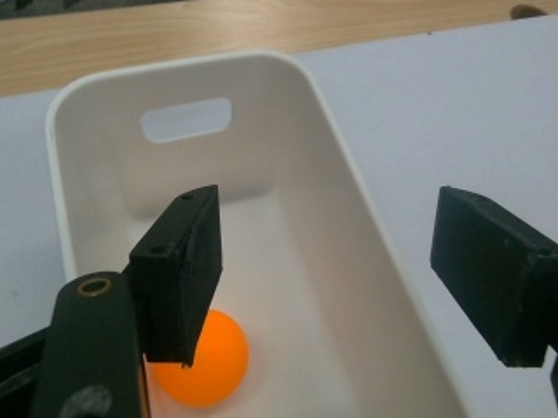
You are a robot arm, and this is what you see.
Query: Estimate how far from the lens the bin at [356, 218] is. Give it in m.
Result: 0.138 m
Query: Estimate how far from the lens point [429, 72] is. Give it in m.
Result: 0.300 m
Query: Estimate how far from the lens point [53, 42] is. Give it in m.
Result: 0.305 m
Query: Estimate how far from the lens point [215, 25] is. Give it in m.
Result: 0.331 m
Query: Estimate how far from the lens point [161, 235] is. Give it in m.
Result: 0.078 m
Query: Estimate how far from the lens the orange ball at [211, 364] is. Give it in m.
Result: 0.176 m
